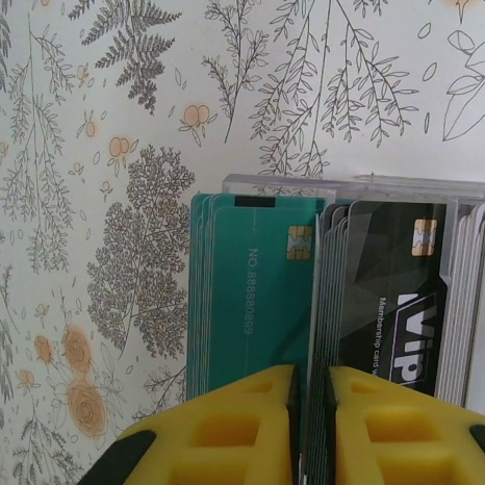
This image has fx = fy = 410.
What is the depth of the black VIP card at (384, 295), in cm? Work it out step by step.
Physical span ≈ 2.9 cm
Endpoints: (344, 292), (444, 300)
Span in the image = √((444 - 344)² + (300 - 292)²) = 100 px
Distance = focal length · physical span / span in the image = 410 · 2.9 / 100 = 11.9 cm
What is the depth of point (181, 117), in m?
0.211
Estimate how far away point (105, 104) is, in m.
0.236
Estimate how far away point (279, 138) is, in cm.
18.7
